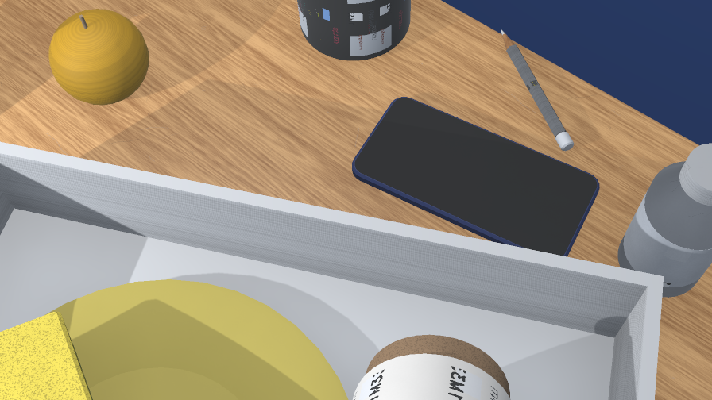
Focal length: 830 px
Using depth, how far is the pencil seen at (538, 94) from the phone seen at (476, 178)? Reply in plain English.
Answer:
About 8.1 centimetres.
At what distance from the camera does the surface at (581, 3) appear? Reply in plain English.
Answer:
92.0 centimetres from the camera.
Looking at this photo, what's the depth of the pencil seen at (538, 94)? Reply in plain English.
Answer:
The depth is 56.9 centimetres.
For this image, is the phone seen at (476, 178) less than 100 centimetres away from the camera?
Answer:
yep
